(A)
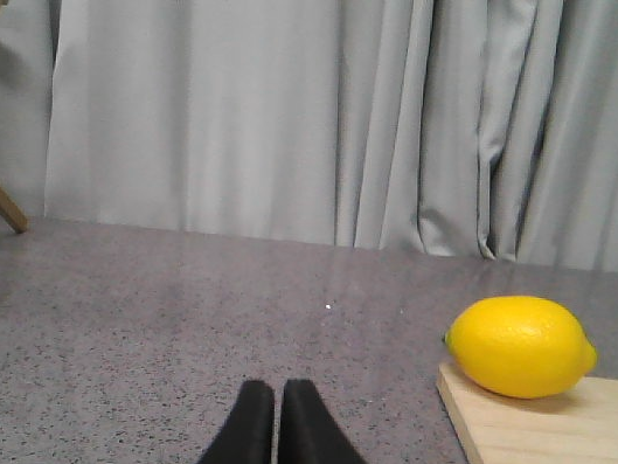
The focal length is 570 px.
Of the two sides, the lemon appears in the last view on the right.
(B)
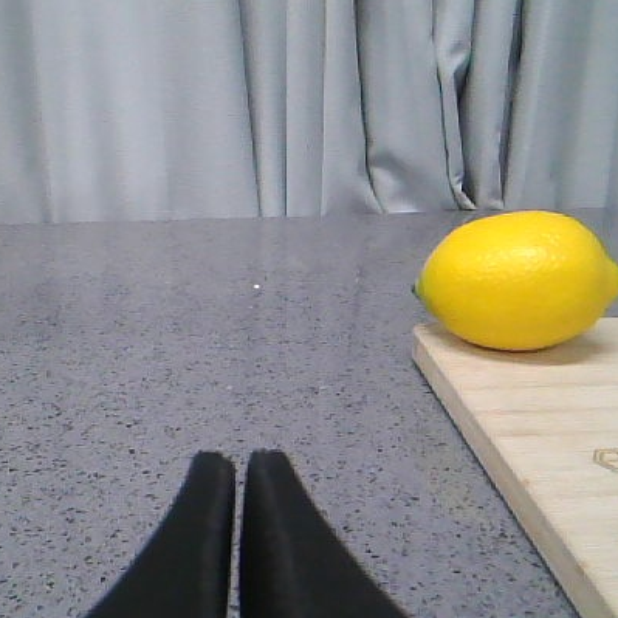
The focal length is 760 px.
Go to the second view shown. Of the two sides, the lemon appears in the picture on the right.
